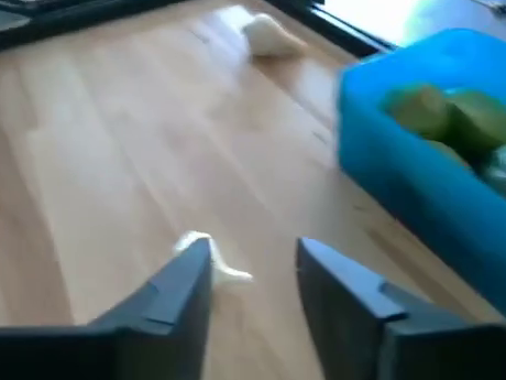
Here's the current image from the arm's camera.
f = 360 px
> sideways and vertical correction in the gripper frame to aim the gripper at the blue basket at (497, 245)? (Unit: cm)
right by 11.7, down by 2.7
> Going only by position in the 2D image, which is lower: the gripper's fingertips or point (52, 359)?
point (52, 359)
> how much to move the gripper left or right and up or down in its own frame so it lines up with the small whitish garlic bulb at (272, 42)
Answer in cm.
right by 3.4, up by 6.9
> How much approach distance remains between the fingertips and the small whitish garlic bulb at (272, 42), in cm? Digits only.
28.4
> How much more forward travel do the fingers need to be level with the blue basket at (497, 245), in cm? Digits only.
5.2
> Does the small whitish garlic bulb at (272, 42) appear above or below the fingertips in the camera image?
above
